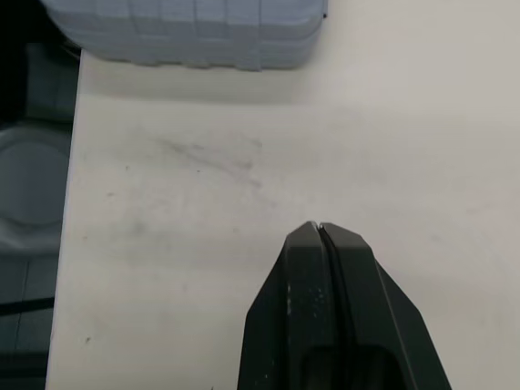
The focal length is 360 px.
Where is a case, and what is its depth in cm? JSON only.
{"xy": [181, 20], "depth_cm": 14.4}
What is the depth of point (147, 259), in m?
0.166
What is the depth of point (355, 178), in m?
0.175
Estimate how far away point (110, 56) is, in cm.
17.0
